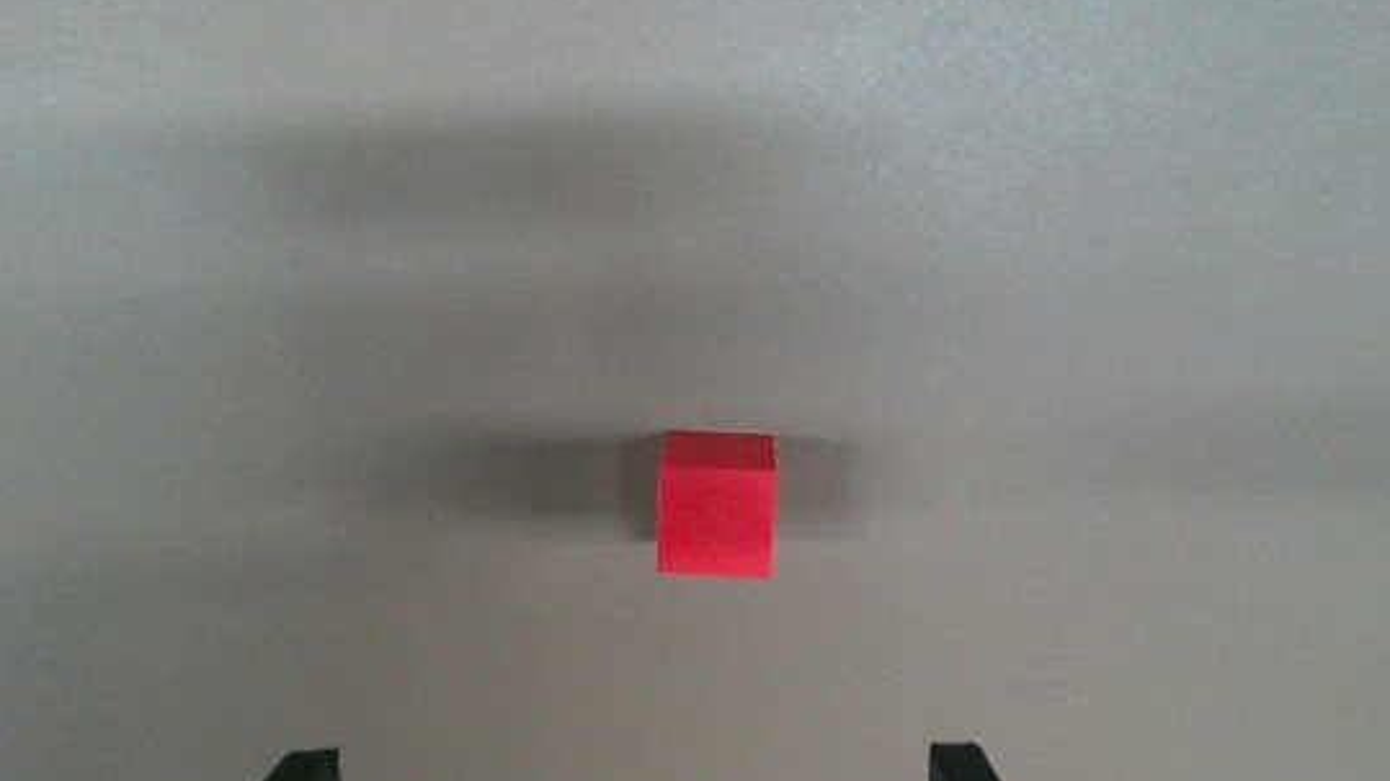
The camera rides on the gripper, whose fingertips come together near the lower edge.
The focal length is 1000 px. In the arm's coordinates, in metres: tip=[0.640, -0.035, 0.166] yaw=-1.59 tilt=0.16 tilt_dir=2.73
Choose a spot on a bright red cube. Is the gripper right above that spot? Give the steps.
Bright red cube: at (718, 503)
Spot straight below the gripper: (689, 483)
Error right in the image ≈ 0.008 m
Error up in the image ≈ -0.006 m
Image right, in the arm's axes = (cos(yaw), sin(yaw)) = (cos(-1.59), sin(-1.59)) = (-0.019, -1.000)
Image up, in the arm's axes = (-sin(yaw), cos(yaw)) = (1.000, -0.019)
Move = error right · image right + error up · image up = 0.008 · (-0.019, -1.000) + (-0.006) · (1.000, -0.019) = (-0.006, -0.008) m
Target = tip + move = (0.640, -0.035) + (-0.006, -0.008) = (0.634, -0.043) m
Length of the move = √((-0.006)² + (-0.008)²) = 0.010 m
Lined up (within 0.02 m)? 0.010 < 0.02, so yes
